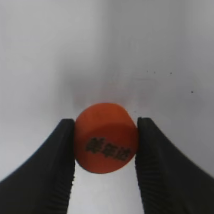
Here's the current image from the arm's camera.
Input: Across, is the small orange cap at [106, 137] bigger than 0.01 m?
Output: Yep
